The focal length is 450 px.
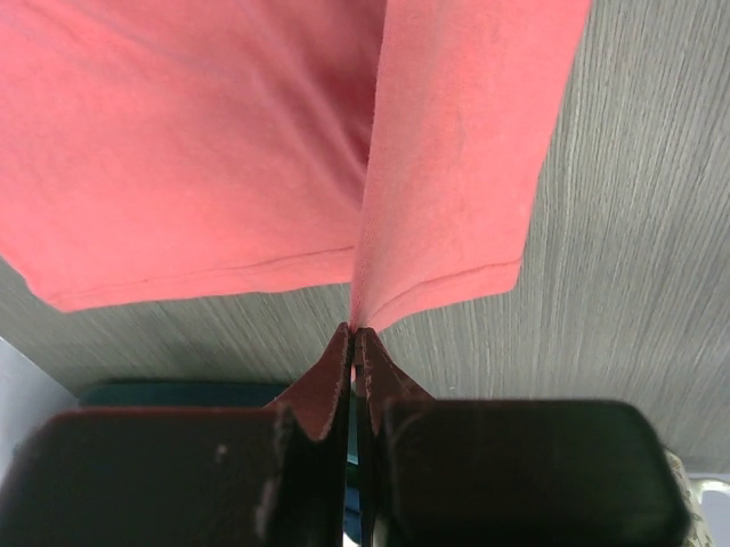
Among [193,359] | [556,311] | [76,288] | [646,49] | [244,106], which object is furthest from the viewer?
[193,359]

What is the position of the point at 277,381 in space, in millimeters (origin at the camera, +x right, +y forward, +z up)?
(-80, 407, -96)

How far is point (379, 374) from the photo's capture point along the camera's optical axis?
0.098m

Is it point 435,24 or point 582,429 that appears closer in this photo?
point 582,429

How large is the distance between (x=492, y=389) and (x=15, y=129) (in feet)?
1.229

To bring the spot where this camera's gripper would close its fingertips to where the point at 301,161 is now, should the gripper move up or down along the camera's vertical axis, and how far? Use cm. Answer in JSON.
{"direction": "up", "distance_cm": 8.0}

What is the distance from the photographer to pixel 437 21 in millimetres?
157

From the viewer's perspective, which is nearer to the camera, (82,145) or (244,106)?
(244,106)

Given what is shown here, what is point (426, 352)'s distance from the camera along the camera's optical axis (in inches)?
13.86

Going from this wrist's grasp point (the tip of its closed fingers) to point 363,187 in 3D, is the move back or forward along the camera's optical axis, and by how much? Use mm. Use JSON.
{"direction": "forward", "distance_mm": 98}

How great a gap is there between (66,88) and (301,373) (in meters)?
0.265

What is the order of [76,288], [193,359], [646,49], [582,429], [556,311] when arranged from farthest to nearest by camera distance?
[193,359], [76,288], [556,311], [646,49], [582,429]

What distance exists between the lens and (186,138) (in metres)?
0.239

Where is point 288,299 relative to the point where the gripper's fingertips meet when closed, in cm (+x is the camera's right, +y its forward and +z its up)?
(-5.3, 17.6, 0.2)

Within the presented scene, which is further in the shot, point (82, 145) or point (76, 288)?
point (76, 288)

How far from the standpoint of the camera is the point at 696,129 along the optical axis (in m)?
0.207

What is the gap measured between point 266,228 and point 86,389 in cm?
32.9

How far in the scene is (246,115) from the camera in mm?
225

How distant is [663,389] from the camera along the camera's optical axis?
1.160 ft

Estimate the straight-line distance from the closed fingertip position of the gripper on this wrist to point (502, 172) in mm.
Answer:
122

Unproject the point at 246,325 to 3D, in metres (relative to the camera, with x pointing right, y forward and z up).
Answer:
(-0.094, 0.353, -0.039)

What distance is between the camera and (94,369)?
0.430m

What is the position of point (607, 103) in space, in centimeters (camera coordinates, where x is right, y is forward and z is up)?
(11.0, 20.3, 7.9)

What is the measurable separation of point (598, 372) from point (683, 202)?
0.161 m

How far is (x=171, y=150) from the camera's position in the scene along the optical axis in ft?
0.805

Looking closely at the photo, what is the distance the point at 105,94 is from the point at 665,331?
14.67 inches

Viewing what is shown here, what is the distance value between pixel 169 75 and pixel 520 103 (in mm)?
166
